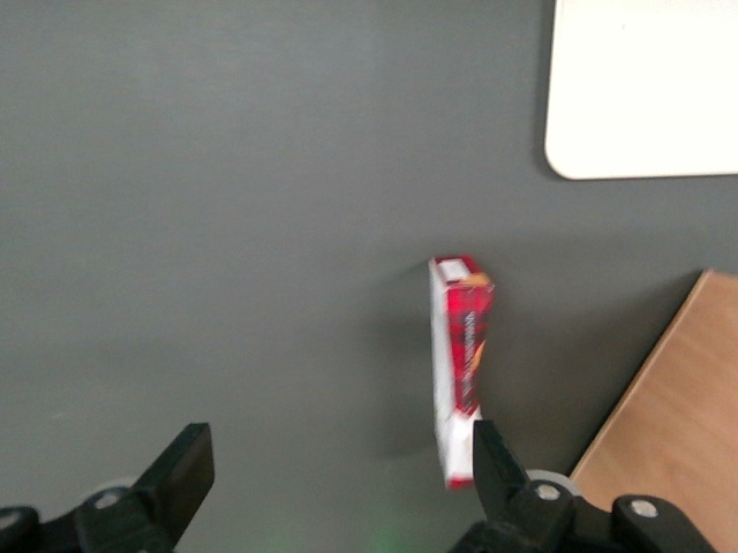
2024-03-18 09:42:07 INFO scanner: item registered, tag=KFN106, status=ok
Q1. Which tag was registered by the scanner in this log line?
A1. The registered tag was KFN106.

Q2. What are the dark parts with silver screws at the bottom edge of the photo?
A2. The gripper's black fingers

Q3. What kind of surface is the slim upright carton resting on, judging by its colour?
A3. The carton is on a plain grey surface.

Q4. distance camera the red cookie box at pixel (462, 370)
Measure in centimetres.
A4. 39.0 cm

Q5. am i right that the tray at pixel (647, 85) is further from camera than the spot at (132, 400)
Answer yes or no.
A5. no

Q6. Tell me if the spot at pixel (668, 426) is nearer to the camera than 20 cm. Answer yes or no.
A6. no

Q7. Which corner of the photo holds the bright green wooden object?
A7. The wooden object is not green but light brown, and it is in the lower right corner.

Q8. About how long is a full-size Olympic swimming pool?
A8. 50 metres

